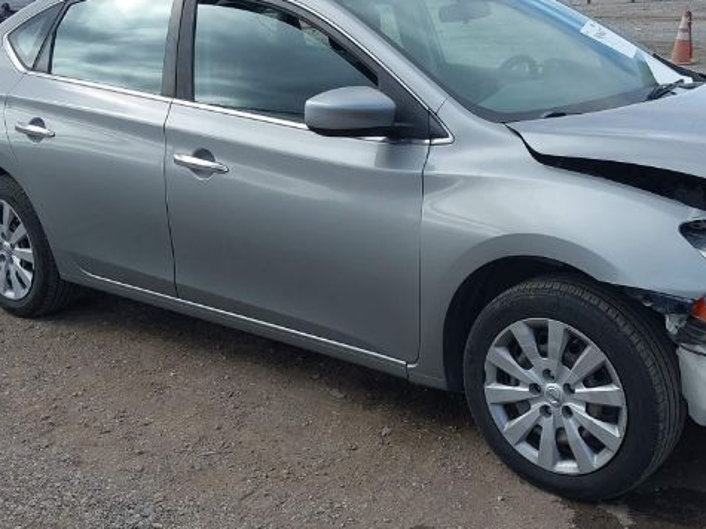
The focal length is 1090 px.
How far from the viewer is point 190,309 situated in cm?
471

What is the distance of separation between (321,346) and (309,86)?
3.27 feet

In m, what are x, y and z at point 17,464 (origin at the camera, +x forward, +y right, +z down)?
(4.15, -1.23, 0.73)

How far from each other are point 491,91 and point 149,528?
6.30 ft

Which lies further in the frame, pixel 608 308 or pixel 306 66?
pixel 306 66

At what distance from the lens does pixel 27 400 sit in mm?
4713

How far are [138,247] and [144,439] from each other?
862 mm

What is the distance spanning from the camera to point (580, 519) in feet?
11.7

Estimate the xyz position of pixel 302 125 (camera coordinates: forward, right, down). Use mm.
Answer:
(4105, -188, -522)

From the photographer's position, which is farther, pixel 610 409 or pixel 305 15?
pixel 305 15

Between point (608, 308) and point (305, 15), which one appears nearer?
point (608, 308)

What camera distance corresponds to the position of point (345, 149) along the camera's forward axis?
3.95m

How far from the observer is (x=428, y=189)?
12.3ft

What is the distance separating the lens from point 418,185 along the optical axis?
3.76 m

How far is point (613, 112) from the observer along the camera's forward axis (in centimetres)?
390

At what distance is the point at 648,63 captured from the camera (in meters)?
4.72

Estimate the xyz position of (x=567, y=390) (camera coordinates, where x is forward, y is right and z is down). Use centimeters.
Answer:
(350, 69, 40)

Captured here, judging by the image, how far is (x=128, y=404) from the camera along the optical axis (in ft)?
15.2

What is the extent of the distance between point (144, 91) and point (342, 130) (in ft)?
4.25

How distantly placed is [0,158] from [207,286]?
4.66ft

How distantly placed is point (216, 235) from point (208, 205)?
12 cm
